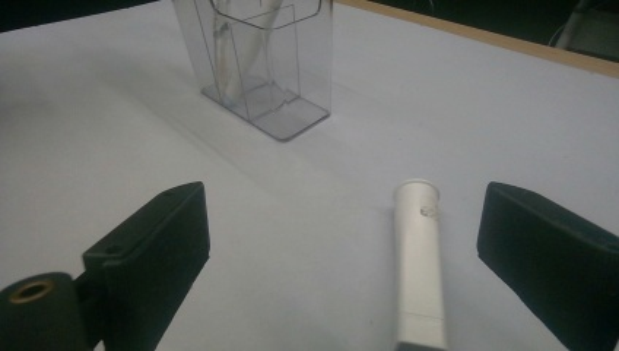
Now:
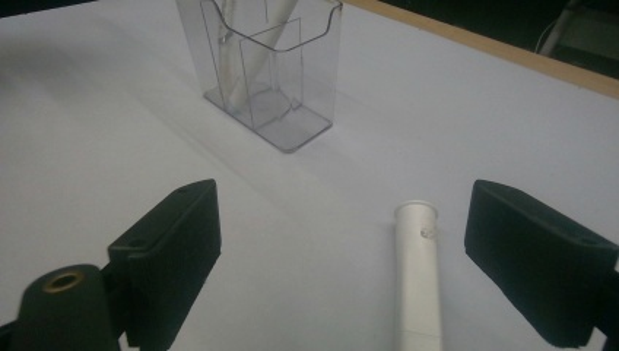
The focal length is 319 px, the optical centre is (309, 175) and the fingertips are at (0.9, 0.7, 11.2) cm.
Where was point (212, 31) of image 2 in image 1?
[207, 25]
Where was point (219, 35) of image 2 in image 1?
[214, 29]
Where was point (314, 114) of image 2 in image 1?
[311, 105]
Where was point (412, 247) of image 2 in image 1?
[411, 226]
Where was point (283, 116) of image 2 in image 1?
[280, 107]
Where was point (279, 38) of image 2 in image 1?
[273, 23]
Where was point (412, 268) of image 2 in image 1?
[411, 247]
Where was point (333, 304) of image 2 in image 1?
[327, 290]
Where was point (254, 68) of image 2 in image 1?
[248, 58]
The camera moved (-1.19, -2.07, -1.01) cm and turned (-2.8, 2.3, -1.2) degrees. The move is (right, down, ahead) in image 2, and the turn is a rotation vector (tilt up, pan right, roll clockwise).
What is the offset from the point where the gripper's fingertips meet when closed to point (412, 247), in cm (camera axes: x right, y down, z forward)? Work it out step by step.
Same point in image 1: (411, 226)
Lens distortion: small
Corrected for the turn = (411, 226) rotated by (2.8, -2.3, 1.2) degrees = (396, 212)
Disparity in y = 212 - 247 = -35 px
Pixels from centre = 212 - 175 = 37 px
Depth = (focal length * move down - pixels from centre * move ahead) / disparity = (319 * (-2.07) - 37 * (-1.01)) / (-35) = (-660.33 - (-37.37)) / (-35) = -622.96 / (-35) = 17.8 cm
Right of the camera = (x - centre x) * depth / focal length = (412 - 309) * 17.8 / 319 = 5.7 cm
Down from the camera = (y - centre y) * depth / focal length = (247 - 175) * 17.8 / 319 = 4.0 cm
Offset = (right, down, depth) - fingertips = (5.7, 4.0, 17.8) - (0.9, 0.7, 11.2) = (4.8, 3.3, 6.6) cm
Would closing now pinch that exact spot? no
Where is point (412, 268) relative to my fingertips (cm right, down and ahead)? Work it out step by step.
Same point in image 1: (411, 247)
Lens distortion: small
Corrected for the turn = (411, 247) rotated by (2.8, -2.3, 1.2) degrees = (395, 232)
Disparity in y = 232 - 268 = -36 px
Pixels from centre = 232 - 175 = 57 px
Depth = (focal length * move down - pixels from centre * move ahead) / disparity = (319 * (-2.07) - 57 * (-1.01)) / (-36) = (-660.33 - (-57.57)) / (-36) = -602.76 / (-36) = 16.7 cm
Right of the camera = (x - centre x) * depth / focal length = (412 - 309) * 16.7 / 319 = 5.4 cm
Down from the camera = (y - centre y) * depth / focal length = (268 - 175) * 16.7 / 319 = 4.9 cm
Offset = (right, down, depth) - fingertips = (5.4, 4.9, 16.7) - (0.9, 0.7, 11.2) = (4.5, 4.2, 5.5) cm
Would closing now pinch that exact spot? no
